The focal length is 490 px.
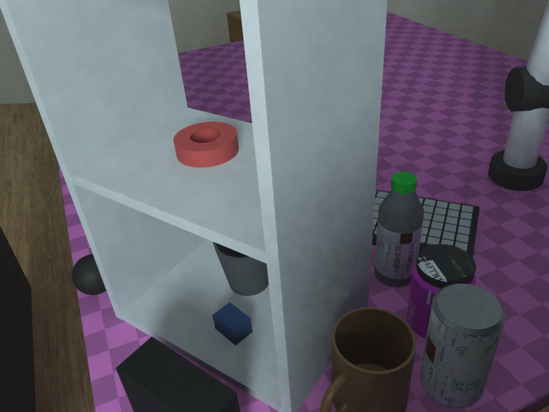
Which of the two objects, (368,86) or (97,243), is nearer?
(368,86)

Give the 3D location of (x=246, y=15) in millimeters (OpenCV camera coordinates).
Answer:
(-16, -109, 279)

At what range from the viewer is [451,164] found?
2.945ft

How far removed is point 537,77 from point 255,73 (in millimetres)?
590

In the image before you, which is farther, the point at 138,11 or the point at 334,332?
the point at 138,11

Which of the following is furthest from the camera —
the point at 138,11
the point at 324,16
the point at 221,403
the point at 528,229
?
the point at 528,229

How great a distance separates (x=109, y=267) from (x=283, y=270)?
29.1 cm

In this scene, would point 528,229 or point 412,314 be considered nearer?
point 412,314

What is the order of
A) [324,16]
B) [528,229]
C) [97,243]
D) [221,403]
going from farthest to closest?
[528,229] → [97,243] → [221,403] → [324,16]

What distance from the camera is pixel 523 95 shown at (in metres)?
0.72

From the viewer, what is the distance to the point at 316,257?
1.448 feet

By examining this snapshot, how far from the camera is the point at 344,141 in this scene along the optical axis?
42.1 centimetres

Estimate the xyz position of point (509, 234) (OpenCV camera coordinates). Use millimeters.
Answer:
(352, 43, 727)

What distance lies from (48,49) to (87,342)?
1.171 feet

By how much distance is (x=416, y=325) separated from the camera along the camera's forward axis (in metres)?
0.58

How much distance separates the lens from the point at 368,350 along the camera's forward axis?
1.779ft

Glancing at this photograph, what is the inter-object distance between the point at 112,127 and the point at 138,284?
22.0cm

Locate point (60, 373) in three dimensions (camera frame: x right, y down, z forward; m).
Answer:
(-0.642, 0.503, 1.456)

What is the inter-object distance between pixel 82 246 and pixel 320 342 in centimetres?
44.6

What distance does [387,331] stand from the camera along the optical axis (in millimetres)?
514

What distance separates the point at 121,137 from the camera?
1.816ft

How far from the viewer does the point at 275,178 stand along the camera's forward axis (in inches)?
13.43

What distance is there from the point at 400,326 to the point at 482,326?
0.267 feet
